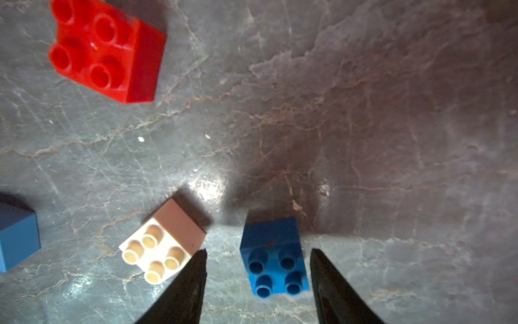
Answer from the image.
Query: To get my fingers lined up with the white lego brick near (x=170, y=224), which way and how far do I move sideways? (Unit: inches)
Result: That's 1.9 in to the left.
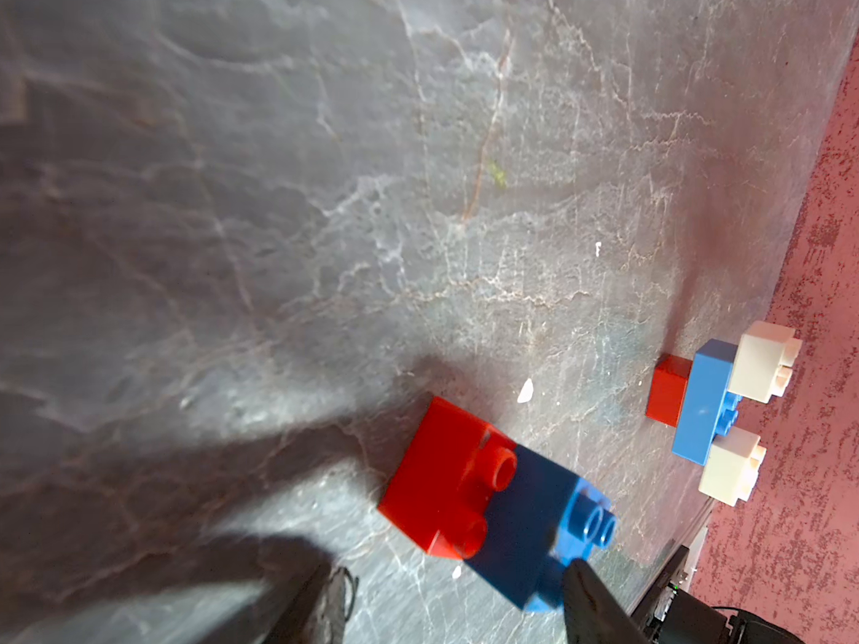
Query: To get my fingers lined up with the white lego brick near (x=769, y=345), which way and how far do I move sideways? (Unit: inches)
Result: That's 6.4 in to the right.
